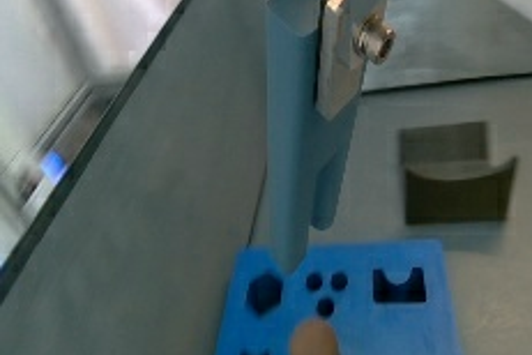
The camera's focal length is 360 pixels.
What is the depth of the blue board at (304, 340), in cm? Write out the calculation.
True size ≈ 22.6 cm
Edge pixels: (219, 340), (457, 340)
Size in the image = 457 - 219 = 238 px
Depth = focal length * true size / size in the image = 360 * 22.6 / 238 = 34.2 cm
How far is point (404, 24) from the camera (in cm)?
63.1
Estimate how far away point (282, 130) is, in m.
0.159
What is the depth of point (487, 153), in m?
0.491
